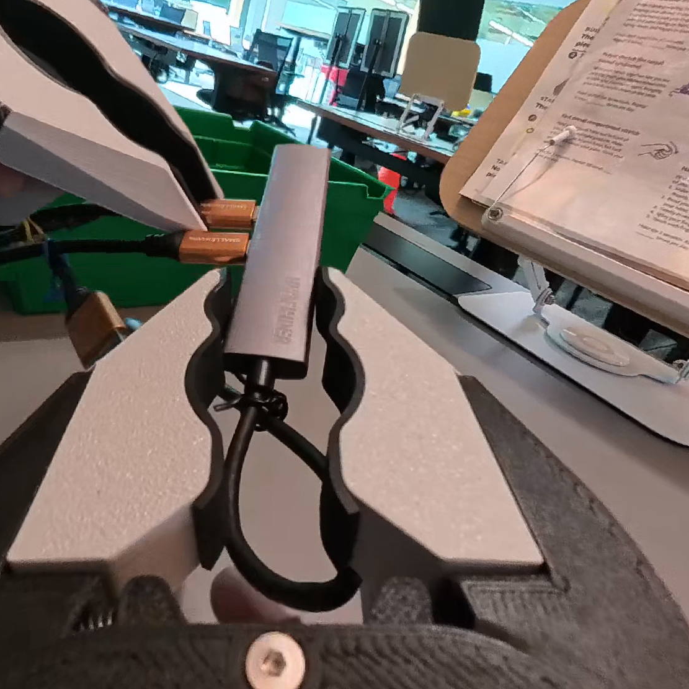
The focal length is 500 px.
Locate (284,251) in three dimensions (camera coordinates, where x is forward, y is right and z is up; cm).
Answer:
(14.4, -1.9, 2.8)

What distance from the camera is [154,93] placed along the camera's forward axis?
145 millimetres

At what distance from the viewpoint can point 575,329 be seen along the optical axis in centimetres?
54.4

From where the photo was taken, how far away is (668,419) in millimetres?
443

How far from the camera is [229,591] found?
181 millimetres

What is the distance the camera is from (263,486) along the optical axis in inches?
9.17

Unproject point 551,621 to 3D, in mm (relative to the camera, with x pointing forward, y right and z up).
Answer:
(63, 22, -31)

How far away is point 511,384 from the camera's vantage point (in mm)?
412

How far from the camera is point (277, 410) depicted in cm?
11.7

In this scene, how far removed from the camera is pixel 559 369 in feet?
1.50

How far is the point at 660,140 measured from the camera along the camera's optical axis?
0.40 metres

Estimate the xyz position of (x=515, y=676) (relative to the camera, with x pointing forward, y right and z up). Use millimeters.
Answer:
(54, 16, -32)
